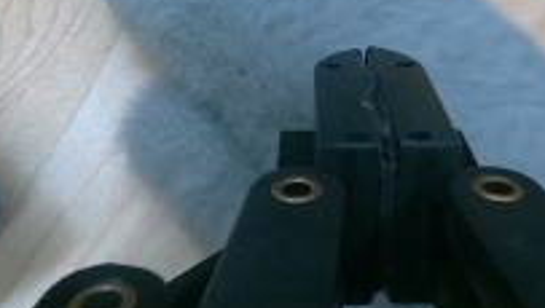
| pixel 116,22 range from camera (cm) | 16.4 |
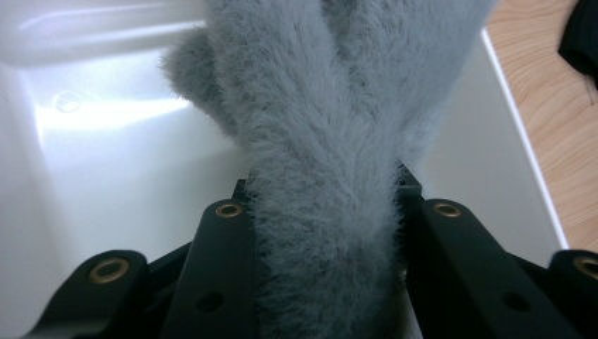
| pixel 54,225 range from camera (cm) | 14.2 |
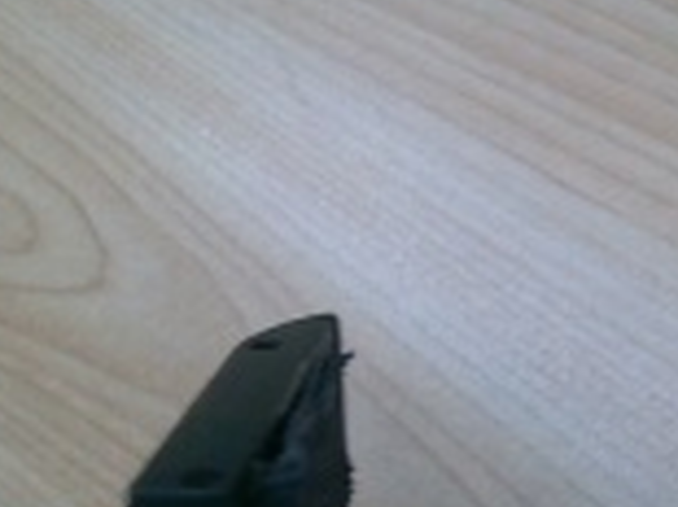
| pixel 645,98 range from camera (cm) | 15.5 |
